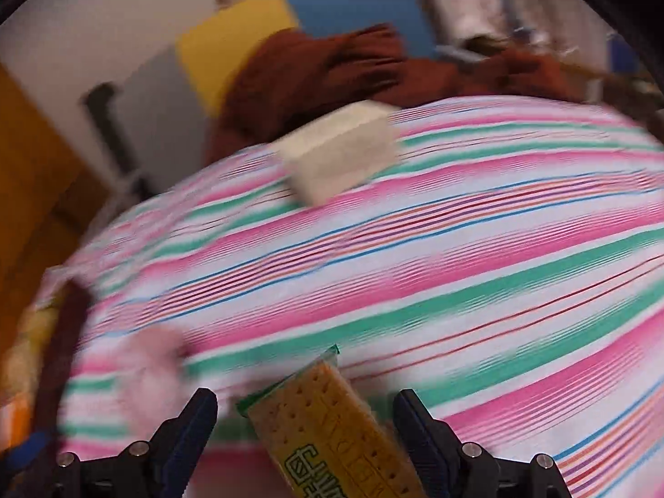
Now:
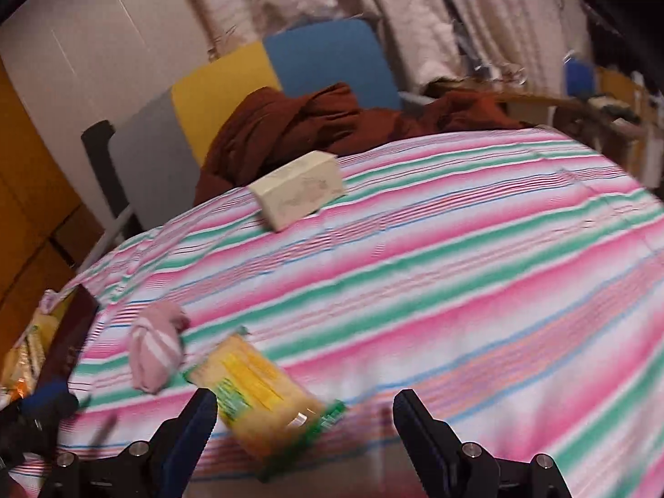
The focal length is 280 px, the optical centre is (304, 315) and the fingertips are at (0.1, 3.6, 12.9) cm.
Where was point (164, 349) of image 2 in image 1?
[158, 387]
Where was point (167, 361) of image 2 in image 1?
[162, 400]
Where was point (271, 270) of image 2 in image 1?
[305, 272]
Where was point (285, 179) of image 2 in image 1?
[324, 139]
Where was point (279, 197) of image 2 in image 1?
[315, 160]
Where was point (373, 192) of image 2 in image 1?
[440, 163]
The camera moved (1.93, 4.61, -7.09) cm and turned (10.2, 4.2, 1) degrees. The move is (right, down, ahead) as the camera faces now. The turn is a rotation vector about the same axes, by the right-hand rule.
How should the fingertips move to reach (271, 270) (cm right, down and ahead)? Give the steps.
In image 1: (305, 272)
Lens distortion: small
Without the rotation = (305, 272) rotated by (-10.2, -4.2, -1) degrees = (284, 322)
Disparity in y = 322 − 270 = 52 px
Pixels from centre = 322 − 315 = 7 px
Depth = (focal length × move down − pixels from centre × move ahead) ÷ disparity = (280 × 4.61 − 7 × (-7.09)) ÷ 52 = (1290.8 − (-49.63)) ÷ 52 = 1340.43 ÷ 52 = 25.8 cm
Right of the camera = (x − centre x) × depth ÷ focal length = (271 − 304) × 25.8 ÷ 280 = -3.0 cm
Down from the camera = (y − centre y) × depth ÷ focal length = (270 − 315) × 25.8 ÷ 280 = -4.1 cm
From the fingertips = (right, down, depth) − fingertips = (-3.0, -4.1, 25.8) − (0.1, 3.6, 12.9) = (-3.1, -7.7, 12.9) cm
Between the fingers? no
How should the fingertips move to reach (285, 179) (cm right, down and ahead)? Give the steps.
In image 1: (324, 139)
Lens distortion: too large to triangulate
Depth ≈ 26.5 cm
Right of the camera ≈ -1.9 cm
Down from the camera ≈ -14.0 cm
From the fingertips = (right, down, depth) − fingertips = (-1.9, -14.0, 26.5) − (0.1, 3.6, 12.9) = (-2.0, -17.6, 13.6) cm
Between the fingers? no
